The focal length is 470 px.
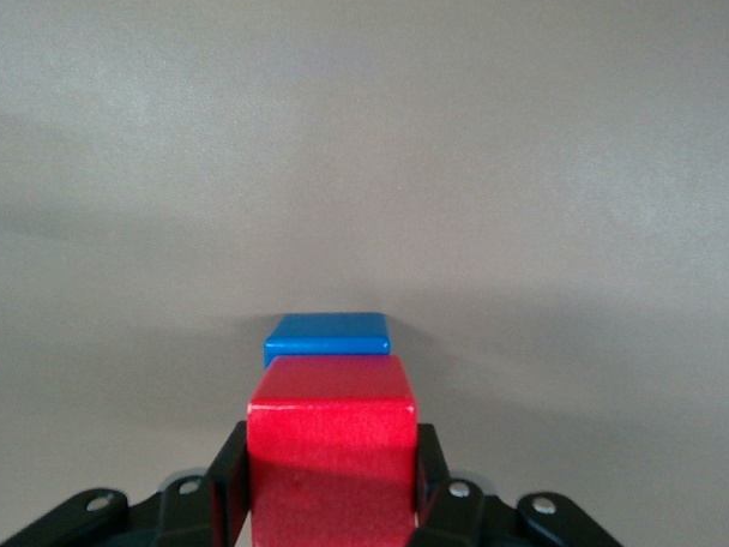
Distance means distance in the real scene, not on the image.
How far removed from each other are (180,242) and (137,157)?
4.4 centimetres

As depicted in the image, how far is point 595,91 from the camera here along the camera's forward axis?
0.216 meters

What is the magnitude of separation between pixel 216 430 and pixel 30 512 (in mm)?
109

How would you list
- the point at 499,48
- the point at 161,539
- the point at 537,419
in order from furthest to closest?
1. the point at 537,419
2. the point at 499,48
3. the point at 161,539

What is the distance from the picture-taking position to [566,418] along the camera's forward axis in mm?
236

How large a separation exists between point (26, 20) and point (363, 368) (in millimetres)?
216

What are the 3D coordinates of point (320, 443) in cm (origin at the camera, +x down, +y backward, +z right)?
(5.0, -13.6, -1.3)

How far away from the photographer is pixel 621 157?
0.721 feet

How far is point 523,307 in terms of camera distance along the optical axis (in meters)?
0.229

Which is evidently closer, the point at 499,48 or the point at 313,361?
the point at 313,361

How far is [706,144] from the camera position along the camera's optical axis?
0.719 feet

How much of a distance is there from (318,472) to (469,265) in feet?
0.416

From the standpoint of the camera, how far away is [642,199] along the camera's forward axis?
22.2 centimetres

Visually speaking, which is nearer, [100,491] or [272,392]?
[100,491]

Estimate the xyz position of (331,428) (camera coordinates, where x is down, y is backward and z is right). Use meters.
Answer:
(0.046, -0.137, -0.010)

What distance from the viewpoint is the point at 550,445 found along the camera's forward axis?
0.780 ft

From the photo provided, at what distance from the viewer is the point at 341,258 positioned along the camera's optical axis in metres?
0.225

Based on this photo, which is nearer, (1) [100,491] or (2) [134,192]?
(1) [100,491]

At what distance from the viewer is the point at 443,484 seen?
4.52 inches

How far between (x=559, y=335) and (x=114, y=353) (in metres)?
0.222

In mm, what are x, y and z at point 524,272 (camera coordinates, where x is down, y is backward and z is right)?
(0, -226, 78)

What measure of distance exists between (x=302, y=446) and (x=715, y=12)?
0.259m

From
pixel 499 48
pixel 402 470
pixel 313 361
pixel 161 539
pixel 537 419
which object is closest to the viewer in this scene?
pixel 161 539
